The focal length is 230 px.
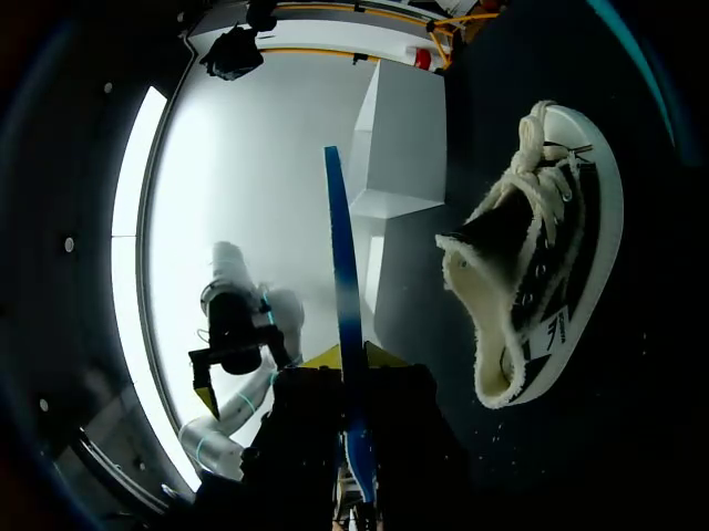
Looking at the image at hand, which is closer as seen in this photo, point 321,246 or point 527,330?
point 527,330

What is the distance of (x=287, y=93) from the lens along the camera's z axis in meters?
1.423

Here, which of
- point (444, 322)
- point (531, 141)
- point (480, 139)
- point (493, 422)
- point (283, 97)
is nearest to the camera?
point (531, 141)

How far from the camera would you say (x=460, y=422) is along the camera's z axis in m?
0.242

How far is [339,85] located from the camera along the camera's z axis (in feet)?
4.790

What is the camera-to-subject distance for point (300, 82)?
4.663 ft

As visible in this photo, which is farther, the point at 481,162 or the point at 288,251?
the point at 288,251

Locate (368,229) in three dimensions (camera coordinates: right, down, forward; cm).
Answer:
(9.4, -23.1, 164.2)

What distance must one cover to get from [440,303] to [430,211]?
18.1 cm

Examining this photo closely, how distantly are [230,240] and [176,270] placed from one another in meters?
0.568

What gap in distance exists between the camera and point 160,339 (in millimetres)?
1466

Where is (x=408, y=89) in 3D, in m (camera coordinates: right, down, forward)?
(0.101, -0.330, 0.348)

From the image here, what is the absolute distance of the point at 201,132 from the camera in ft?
4.493

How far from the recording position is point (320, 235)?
1.568 metres

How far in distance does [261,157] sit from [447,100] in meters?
1.455

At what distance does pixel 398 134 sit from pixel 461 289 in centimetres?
30.4

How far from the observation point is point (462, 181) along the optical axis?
12.65 inches

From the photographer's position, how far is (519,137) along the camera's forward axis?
19.1cm

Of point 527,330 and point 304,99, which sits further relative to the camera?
point 304,99

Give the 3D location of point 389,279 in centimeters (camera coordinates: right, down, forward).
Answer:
(9.9, 4.9, 66.7)

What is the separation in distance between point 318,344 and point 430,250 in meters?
1.411

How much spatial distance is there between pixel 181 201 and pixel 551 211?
6.604 ft

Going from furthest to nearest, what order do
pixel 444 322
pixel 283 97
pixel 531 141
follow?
1. pixel 283 97
2. pixel 444 322
3. pixel 531 141
